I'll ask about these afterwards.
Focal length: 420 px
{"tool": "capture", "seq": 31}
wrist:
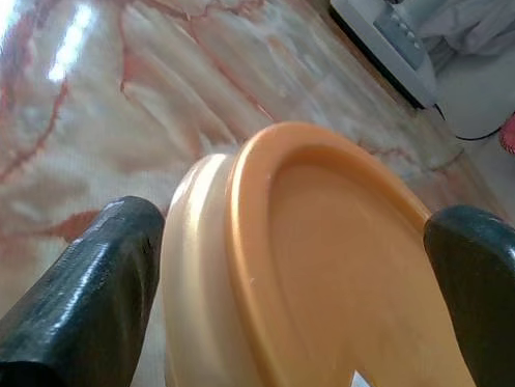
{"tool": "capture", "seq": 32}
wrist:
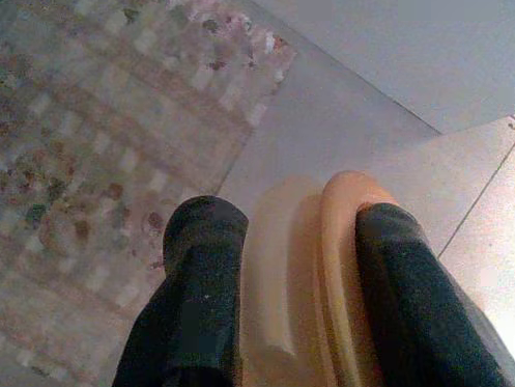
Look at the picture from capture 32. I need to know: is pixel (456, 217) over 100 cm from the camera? No
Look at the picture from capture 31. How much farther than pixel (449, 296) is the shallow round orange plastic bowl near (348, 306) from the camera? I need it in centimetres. 3.6 cm
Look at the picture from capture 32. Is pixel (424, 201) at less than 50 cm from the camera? No
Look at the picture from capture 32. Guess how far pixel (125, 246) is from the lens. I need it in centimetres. 66.7 cm
